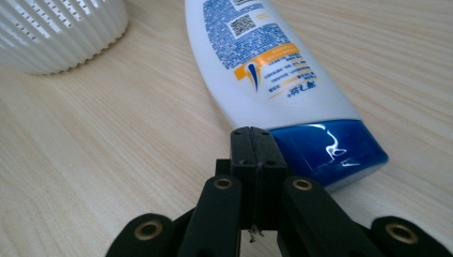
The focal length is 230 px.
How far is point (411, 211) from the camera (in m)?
0.108
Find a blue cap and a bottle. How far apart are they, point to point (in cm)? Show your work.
Blue cap: at (330, 149), depth ≈ 9.5 cm
Bottle: at (277, 94), depth ≈ 10.9 cm
Difference across the image ≈ 3.1 cm
Depth difference = 10.9 - 9.5 = 1.4 cm
Total distance = sqrt(difference across the image^2 + depth difference^2) = sqrt(3.1^2 + 1.4^2) = 3.4 cm
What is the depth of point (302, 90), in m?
0.105
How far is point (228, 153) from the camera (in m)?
0.134
